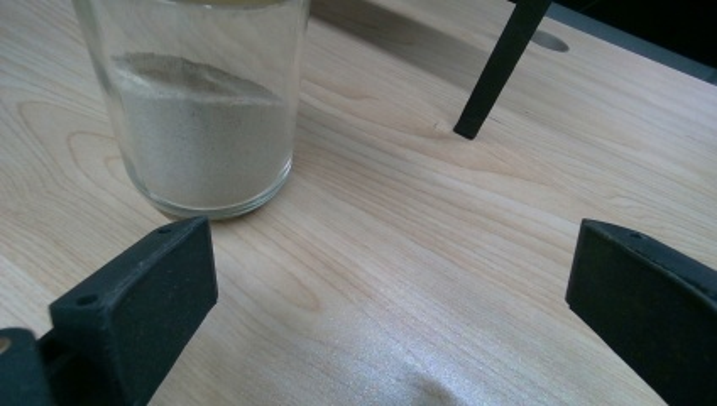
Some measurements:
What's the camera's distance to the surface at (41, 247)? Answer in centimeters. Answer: Close to 7.1cm.
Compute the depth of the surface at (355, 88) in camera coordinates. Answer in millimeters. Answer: Close to 137mm.
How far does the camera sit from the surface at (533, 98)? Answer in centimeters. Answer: Somewhere near 16.6cm.
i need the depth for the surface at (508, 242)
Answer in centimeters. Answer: Depth: 10.0cm.
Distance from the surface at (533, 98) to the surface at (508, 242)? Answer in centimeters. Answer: My estimate is 9.6cm.
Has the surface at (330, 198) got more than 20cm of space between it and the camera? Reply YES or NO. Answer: NO
